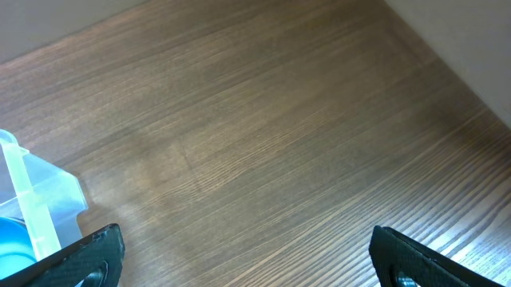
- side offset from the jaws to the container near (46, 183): Left 0.245 meters
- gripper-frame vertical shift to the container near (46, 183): Down 0.099 meters
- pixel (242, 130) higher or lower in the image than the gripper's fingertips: Higher
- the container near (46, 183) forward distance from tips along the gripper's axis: 0.182 meters
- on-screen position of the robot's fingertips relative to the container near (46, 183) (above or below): Below
